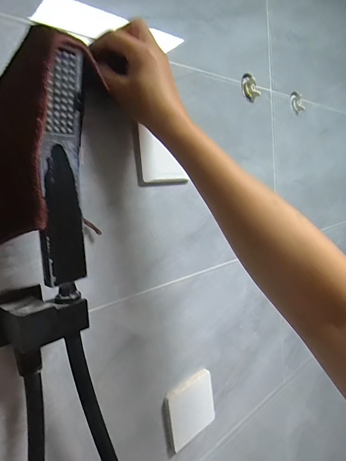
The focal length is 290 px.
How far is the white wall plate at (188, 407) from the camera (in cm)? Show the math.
Edge pixels: (205, 369), (170, 456)
Actual span ≈ 14.0 cm
Apparent span = √((205 − 170)² + (456 − 369)²) = 94 px
Depth = focal length × actual span ÷ apparent span = 290 × 14.0 ÷ 94 = 43.2 cm
